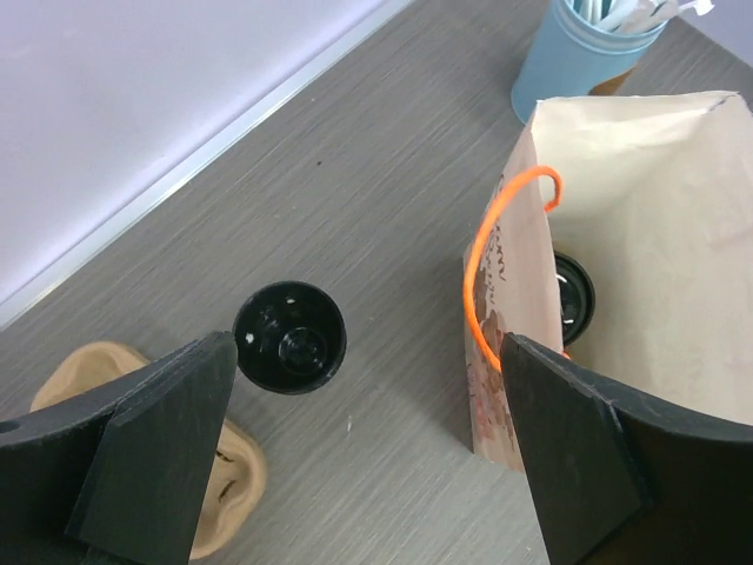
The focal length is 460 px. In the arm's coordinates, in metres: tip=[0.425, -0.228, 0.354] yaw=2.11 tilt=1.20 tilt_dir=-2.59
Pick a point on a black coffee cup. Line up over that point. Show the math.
Black coffee cup: pixel (288, 330)
Where the gripper would land: (375, 408)
Gap right in the image ≈ -0.083 m
Gap up in the image ≈ 0.070 m
Image right, in the arm's axes = (cos(yaw), sin(yaw)) = (cos(2.11), sin(2.11)) = (-0.513, 0.858)
Image up, in the arm's axes = (-sin(yaw), cos(yaw)) = (-0.858, -0.513)
Move = gap right × image right + gap up × image up = -0.083 × (-0.513, 0.858) + 0.070 × (-0.858, -0.513) = (-0.017, -0.107) m
Goal = tip + move = (0.425, -0.228) + (-0.017, -0.107) = (0.408, -0.335) m
Distance to move = √((-0.017)² + (-0.107)²) = 0.108 m
Lined up already (within 0.02 m)? 0.108 ≥ 0.02, so no
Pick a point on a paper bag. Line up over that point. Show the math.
Paper bag: pixel (654, 212)
Where the gripper would land: (375, 408)
Gap right in the image ≈ 0.204 m
Gap up in the image ≈ 0.125 m
Image right, in the arm's axes = (cos(yaw), sin(yaw)) = (cos(2.11), sin(2.11)) = (-0.513, 0.858)
Image up, in the arm's axes = (-sin(yaw), cos(yaw)) = (-0.858, -0.513)
Move = gap right × image right + gap up × image up = 0.204 × (-0.513, 0.858) + 0.125 × (-0.858, -0.513) = (-0.212, 0.111) m
Goal = tip + move = (0.425, -0.228) + (-0.212, 0.111) = (0.213, -0.117) m
Distance to move = √((-0.212)² + 0.111²) = 0.239 m
Lined up already (within 0.02 m)? 0.239 ≥ 0.02, so no
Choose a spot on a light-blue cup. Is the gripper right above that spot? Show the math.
Light-blue cup: pixel (573, 58)
Where the gripper would land: (375, 408)
Gap right in the image ≈ 0.195 m
Gap up in the image ≈ 0.319 m
Image right, in the arm's axes = (cos(yaw), sin(yaw)) = (cos(2.11), sin(2.11)) = (-0.513, 0.858)
Image up, in the arm's axes = (-sin(yaw), cos(yaw)) = (-0.858, -0.513)
Move = gap right × image right + gap up × image up = 0.195 × (-0.513, 0.858) + 0.319 × (-0.858, -0.513) = (-0.374, 0.004) m
Goal = tip + move = (0.425, -0.228) + (-0.374, 0.004) = (0.051, -0.224) m
Distance to move = √((-0.374)² + 0.004²) = 0.374 m
Lined up (within 0.02 m)? 0.374 ≥ 0.02, so no
